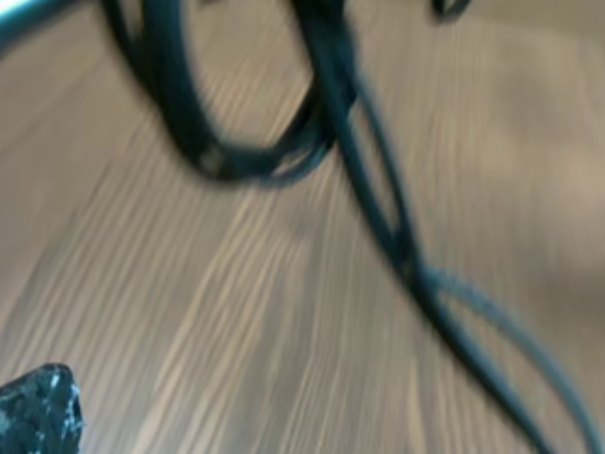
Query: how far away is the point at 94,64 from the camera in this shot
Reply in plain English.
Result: The point at 94,64 sits about 67.3 cm away.
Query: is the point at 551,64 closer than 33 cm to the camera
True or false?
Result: False.
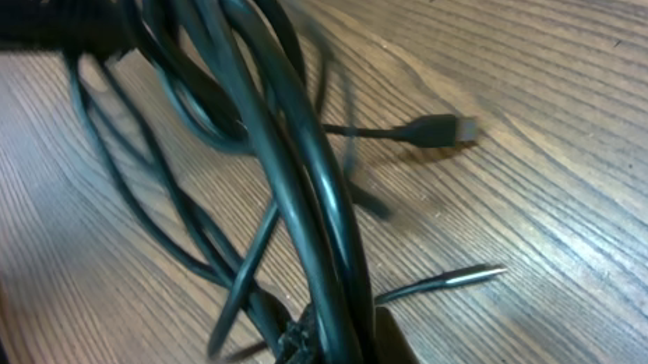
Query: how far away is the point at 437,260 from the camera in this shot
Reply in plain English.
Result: The point at 437,260 sits about 23.9 cm away.
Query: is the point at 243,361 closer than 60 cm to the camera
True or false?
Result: True.
